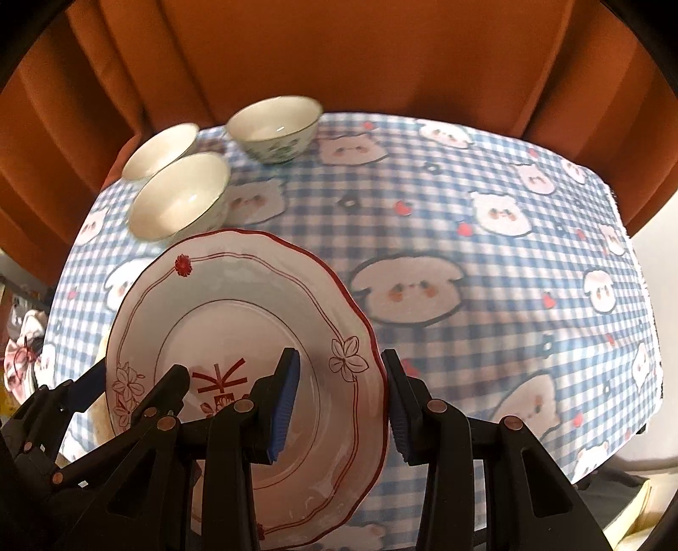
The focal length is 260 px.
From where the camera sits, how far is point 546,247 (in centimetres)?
27.4

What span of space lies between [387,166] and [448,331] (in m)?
0.230

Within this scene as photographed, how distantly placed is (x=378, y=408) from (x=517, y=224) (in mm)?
330

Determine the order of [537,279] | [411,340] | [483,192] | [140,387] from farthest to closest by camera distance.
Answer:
[483,192] → [537,279] → [411,340] → [140,387]

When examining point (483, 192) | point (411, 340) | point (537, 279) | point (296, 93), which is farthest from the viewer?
point (296, 93)

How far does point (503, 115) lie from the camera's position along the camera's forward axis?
0.325m

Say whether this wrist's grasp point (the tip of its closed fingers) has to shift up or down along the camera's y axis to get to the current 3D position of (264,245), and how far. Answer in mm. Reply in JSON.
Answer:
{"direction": "up", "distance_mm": 60}

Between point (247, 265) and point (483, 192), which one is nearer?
point (247, 265)

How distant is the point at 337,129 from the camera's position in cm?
36.0

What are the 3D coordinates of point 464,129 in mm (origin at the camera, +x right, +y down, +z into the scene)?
(226, -288, 361)

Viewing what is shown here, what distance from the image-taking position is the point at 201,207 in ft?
0.842

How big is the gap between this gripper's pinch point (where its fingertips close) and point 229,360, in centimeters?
6.4

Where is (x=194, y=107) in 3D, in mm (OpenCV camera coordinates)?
(-251, -321, 323)

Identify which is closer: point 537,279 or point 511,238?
point 537,279

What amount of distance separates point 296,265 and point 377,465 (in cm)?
9.8

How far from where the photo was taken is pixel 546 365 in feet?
0.693

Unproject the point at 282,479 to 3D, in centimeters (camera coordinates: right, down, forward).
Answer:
(-2.8, 9.6, 10.5)

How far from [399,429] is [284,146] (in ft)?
0.964

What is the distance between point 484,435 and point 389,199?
10.97 inches

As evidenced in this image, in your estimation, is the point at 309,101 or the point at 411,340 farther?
the point at 309,101

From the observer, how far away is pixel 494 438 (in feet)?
0.204

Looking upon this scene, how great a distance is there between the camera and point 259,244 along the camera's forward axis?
0.131 meters

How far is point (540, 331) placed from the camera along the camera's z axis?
225 mm

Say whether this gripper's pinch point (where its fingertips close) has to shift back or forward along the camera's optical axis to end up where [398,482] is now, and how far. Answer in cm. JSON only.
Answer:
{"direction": "forward", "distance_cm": 4.7}

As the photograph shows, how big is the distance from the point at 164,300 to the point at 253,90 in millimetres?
384

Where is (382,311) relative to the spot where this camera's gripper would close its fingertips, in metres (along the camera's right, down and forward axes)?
(0.041, -0.017, 0.110)

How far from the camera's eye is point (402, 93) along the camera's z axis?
1.091 feet
